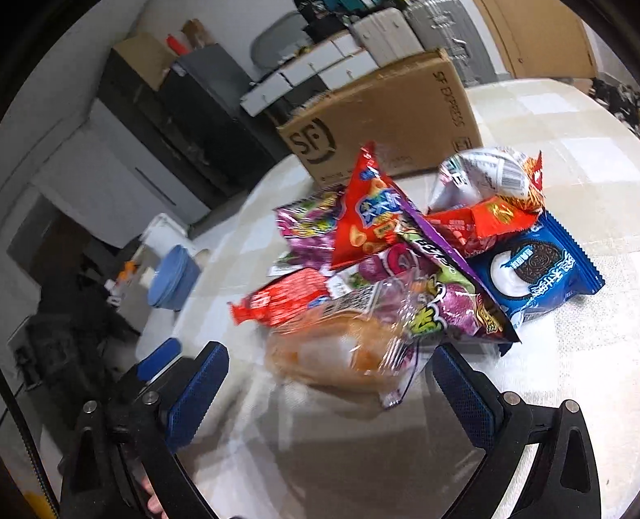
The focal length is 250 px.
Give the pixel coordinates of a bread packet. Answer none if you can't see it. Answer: [339, 352]
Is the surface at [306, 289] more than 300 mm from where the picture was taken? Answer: No
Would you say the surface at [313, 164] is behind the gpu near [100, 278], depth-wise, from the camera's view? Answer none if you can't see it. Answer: none
